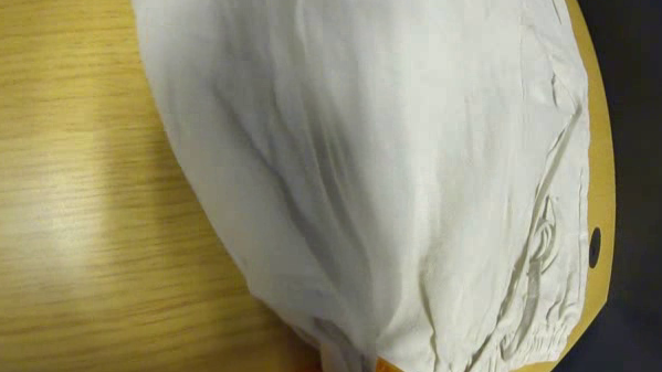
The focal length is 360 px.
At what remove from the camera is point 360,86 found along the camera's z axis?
12.7 centimetres

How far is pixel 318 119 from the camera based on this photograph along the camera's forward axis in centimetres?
11.9

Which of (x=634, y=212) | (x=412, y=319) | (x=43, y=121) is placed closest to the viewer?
(x=43, y=121)

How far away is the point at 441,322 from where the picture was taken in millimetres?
158

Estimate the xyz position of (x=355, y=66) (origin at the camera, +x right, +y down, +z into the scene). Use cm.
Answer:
(0.9, -5.1, 12.6)

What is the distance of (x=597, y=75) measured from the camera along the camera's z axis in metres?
0.406

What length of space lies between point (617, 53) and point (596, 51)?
46 mm

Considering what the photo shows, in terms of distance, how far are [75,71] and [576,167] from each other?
0.354 meters

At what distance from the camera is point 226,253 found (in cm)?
11.8

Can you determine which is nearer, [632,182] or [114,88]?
[114,88]

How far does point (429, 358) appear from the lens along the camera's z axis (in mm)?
156

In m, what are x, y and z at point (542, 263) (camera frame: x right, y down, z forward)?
(0.155, 0.063, 0.221)

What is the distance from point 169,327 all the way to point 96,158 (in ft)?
0.224

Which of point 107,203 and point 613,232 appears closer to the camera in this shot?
point 107,203

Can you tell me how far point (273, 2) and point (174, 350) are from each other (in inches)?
5.64

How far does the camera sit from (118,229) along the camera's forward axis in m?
0.097

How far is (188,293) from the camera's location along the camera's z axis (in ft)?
0.358

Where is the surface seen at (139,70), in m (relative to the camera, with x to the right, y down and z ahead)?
(-0.063, -0.044, 0.099)

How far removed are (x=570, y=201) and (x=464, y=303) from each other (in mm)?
176

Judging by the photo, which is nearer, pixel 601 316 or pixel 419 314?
pixel 419 314

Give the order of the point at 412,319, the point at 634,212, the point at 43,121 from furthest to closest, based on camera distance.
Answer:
the point at 634,212 > the point at 412,319 > the point at 43,121

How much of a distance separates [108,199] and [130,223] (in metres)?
0.011

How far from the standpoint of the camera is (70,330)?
3.29 inches
